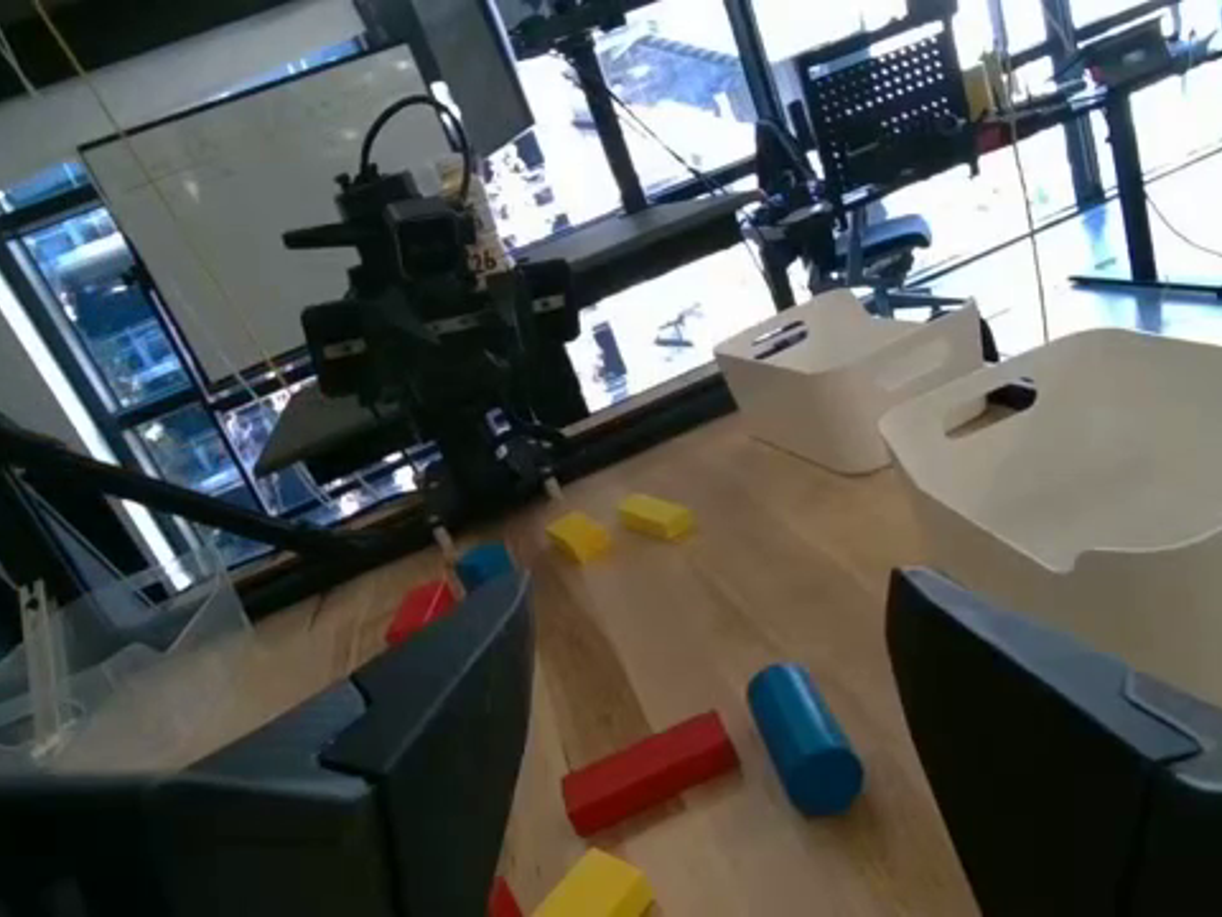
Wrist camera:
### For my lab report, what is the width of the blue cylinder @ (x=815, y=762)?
0.03 m

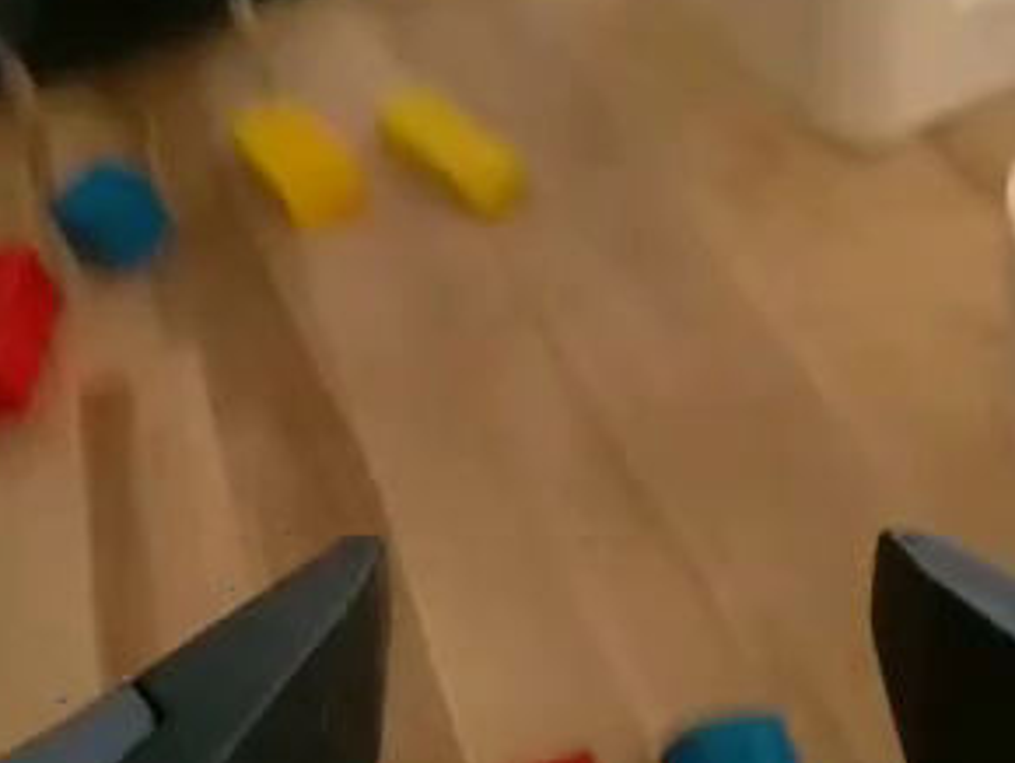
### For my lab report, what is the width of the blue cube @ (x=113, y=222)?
0.04 m

